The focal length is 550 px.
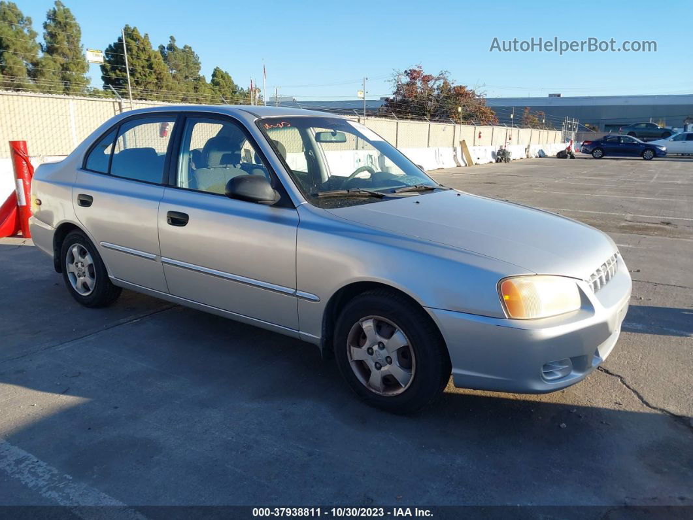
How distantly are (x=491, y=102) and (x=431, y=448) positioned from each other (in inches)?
2824

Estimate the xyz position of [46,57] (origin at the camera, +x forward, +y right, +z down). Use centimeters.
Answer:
(3034, -1669, -1125)

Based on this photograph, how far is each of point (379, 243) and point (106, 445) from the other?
6.08 ft

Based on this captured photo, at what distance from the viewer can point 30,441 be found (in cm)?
299

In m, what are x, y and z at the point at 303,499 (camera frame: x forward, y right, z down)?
(2.54, -0.20, 1.12)

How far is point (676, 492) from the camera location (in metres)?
2.61

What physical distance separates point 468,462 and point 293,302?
55.3 inches

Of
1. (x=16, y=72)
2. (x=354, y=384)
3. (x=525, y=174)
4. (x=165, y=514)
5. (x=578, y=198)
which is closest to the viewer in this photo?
(x=165, y=514)

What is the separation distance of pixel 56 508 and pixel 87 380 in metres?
1.33

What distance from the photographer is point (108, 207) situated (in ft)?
14.6

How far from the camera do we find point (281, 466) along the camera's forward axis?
279cm

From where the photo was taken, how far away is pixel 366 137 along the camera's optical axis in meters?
4.56

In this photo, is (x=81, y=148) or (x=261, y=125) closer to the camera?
(x=261, y=125)

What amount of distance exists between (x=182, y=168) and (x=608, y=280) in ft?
10.1

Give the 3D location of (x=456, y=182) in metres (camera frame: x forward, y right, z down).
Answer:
(17.50, 3.52, -2.50)

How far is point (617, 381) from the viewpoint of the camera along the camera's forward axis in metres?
3.77

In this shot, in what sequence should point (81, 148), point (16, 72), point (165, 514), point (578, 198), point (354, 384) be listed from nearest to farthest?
point (165, 514), point (354, 384), point (81, 148), point (578, 198), point (16, 72)

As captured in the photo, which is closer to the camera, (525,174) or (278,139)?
(278,139)

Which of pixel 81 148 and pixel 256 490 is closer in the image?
pixel 256 490

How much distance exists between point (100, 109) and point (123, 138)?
8107 mm

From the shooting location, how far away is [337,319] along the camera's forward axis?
339 cm

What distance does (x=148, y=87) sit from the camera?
3712 centimetres

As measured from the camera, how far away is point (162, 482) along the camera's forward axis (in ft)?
8.71
